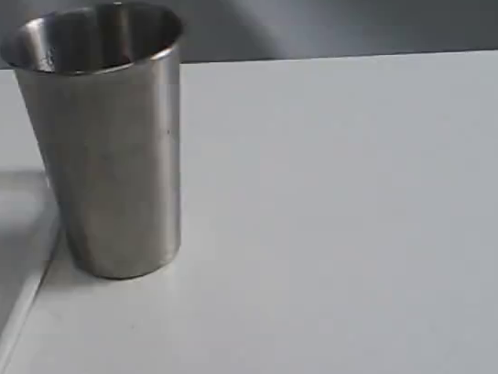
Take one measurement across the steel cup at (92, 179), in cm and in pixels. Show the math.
Actual size: about 14.1 cm
Opposite edges: (92, 5), (92, 274)
Size in the image = 274 - 5 = 269 px
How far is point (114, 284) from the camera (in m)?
0.435
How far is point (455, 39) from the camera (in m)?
0.980
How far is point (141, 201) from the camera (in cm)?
40.9
